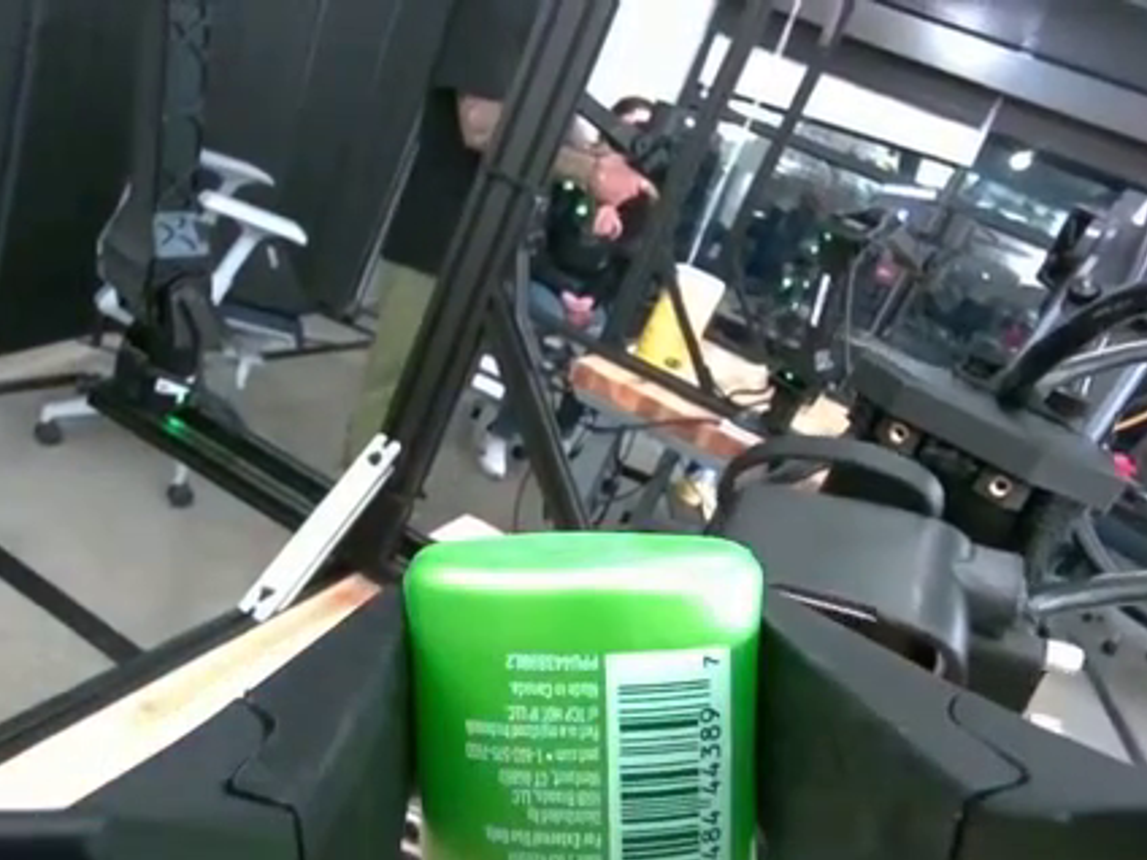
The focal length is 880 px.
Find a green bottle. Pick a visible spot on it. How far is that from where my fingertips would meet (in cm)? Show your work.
Where the fingertips would meet: at (589, 629), depth ≈ 10.9 cm
Green bottle: at (582, 631), depth ≈ 8.4 cm
Forward = object depth − fingertip depth = 8.4 − 10.9 = -2.5 cm
Right of the fingertips ≈ -0.3 cm
Down from the fingertips ≈ -0.4 cm
Straight-line distance = √(forward² + right² + down²) = √((-2.5)² + (-0.3)² + (-0.4)²) = 2.5 cm
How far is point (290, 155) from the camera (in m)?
3.212
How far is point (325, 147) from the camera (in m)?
3.361
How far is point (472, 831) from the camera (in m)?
0.086
